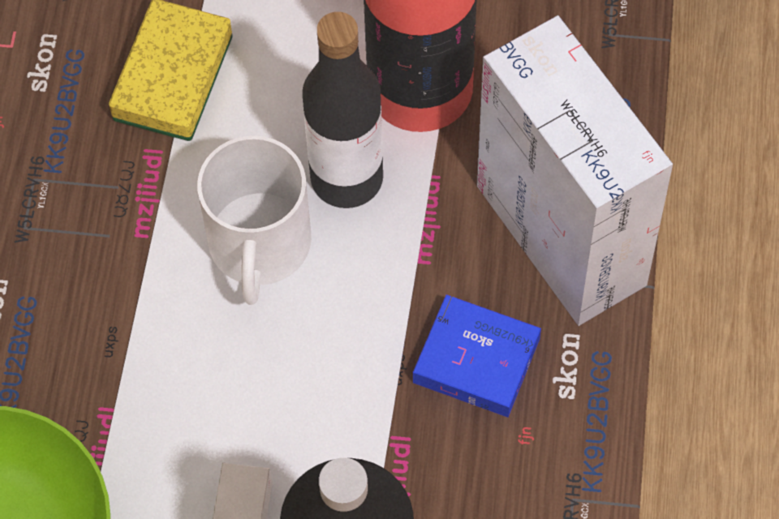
Work out how far the box near (476, 355) is from the camera's viewpoint.
a: 1.8 metres b: 3.9 metres c: 0.8 metres

a: 1.8 metres

Work out how far the sponge near (171, 70) is from the camera's viewpoint.
a: 3.9 metres b: 0.4 metres c: 1.9 metres d: 0.9 metres

c: 1.9 metres

Work out how far the mug near (255, 200) is from the camera's viewpoint.
a: 1.1 metres b: 0.6 metres c: 0.4 metres d: 1.9 metres

d: 1.9 metres

Work out how far the spot at pixel (505, 316) is from the camera's viewpoint.
a: 3.2 metres b: 1.8 metres

b: 1.8 metres

